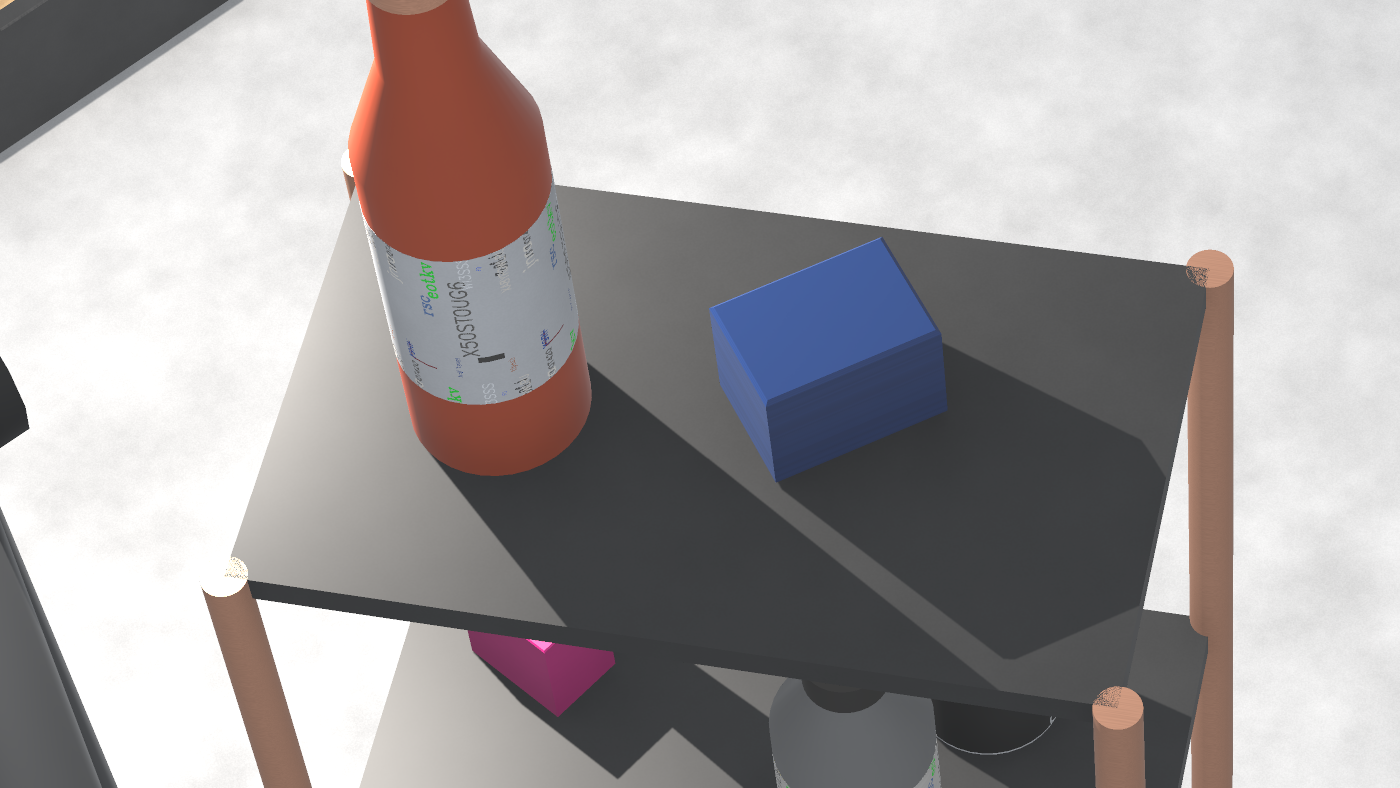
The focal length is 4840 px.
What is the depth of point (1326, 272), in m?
2.39
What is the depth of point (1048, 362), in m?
1.57
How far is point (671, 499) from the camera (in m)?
1.55
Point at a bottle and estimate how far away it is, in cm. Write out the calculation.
Position in the image: (852, 738)
Endpoints: (770, 733), (935, 733)
Size in pixels = 935 − 770 = 165 px
Actual size ≈ 5.6 cm
Distance from the camera = focal length × actual size ÷ size in pixels = 4840 × 5.6 ÷ 165 = 164.3 cm
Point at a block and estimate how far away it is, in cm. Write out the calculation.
Position in the image: (829, 359)
Endpoints: (729, 400), (930, 316)
Size in pixels = √((930 − 729)² + (400 − 316)²) = 218 px
Actual size ≈ 7.4 cm
Distance from the camera = focal length × actual size ÷ size in pixels = 4840 × 7.4 ÷ 218 = 164.3 cm
